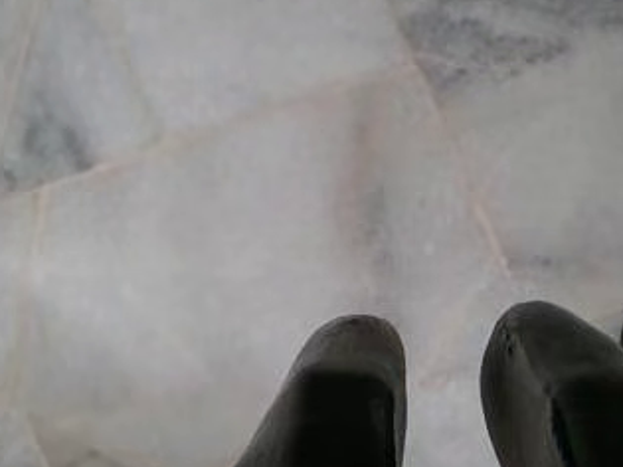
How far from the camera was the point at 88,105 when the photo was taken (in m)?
0.782

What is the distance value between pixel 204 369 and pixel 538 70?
39.3 cm

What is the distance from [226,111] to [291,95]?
62 millimetres

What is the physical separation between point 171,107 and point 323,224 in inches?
7.10

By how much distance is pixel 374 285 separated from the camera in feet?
2.279

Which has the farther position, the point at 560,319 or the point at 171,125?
the point at 171,125

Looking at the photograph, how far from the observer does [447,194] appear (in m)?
0.679

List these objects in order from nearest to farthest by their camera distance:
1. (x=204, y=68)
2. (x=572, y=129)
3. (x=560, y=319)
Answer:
(x=560, y=319)
(x=572, y=129)
(x=204, y=68)

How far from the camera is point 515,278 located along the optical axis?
660mm

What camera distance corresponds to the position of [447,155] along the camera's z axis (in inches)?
26.81

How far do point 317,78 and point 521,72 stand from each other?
0.177m

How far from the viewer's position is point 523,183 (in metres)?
0.662

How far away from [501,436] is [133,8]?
74.2cm

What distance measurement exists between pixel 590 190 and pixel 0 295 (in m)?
0.559

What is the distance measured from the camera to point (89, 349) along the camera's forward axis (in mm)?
771

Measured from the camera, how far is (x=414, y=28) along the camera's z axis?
2.278ft

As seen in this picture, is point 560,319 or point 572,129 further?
point 572,129

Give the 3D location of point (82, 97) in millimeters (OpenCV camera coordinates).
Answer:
(-213, -126, 784)

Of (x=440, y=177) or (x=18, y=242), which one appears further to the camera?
(x=18, y=242)

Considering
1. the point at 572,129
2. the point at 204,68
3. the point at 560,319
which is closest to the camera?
the point at 560,319

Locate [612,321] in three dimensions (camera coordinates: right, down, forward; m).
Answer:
(0.248, 0.072, 0.639)

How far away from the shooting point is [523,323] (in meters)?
0.090

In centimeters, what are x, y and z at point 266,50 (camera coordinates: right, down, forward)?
(-3.9, -16.2, 73.2)
